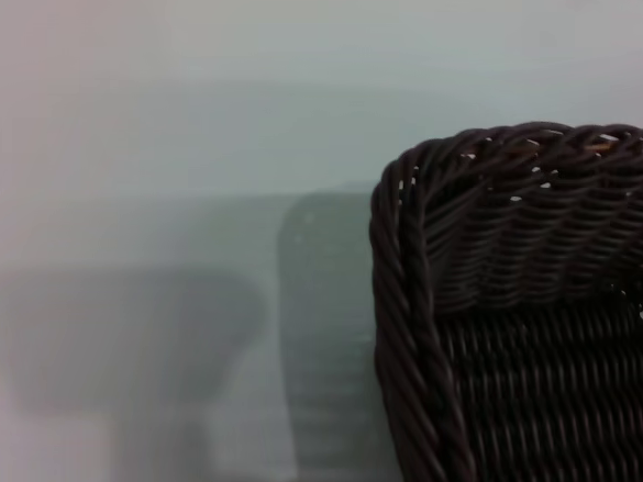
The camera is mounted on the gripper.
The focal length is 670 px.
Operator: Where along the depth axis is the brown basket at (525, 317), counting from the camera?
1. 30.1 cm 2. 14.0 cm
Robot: 1. 30.1 cm
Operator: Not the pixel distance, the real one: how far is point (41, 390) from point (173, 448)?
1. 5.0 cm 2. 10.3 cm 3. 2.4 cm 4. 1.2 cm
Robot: 1. 5.0 cm
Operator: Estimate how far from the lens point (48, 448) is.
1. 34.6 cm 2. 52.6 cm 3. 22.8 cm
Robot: 3. 22.8 cm
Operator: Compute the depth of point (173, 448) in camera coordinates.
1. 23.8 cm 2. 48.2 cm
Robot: 1. 23.8 cm
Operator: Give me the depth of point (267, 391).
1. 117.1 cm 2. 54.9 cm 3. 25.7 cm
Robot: 3. 25.7 cm
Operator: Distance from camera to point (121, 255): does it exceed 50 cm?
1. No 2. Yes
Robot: 1. No
